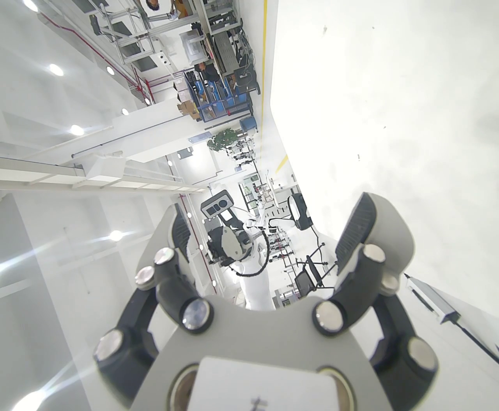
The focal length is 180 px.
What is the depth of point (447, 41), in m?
0.14
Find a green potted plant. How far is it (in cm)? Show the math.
Position in the image: (227, 136)
Endpoints: (209, 148), (235, 131)
Size in the image = sqrt((235 - 209)^2 + (148 - 131)^2) = 31 px
True size: about 113.3 cm
Distance = focal length * true size / size in the image = 180 * 113.3 / 31 = 657.9 cm
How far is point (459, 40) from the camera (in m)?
0.13
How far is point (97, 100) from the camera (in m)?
5.45
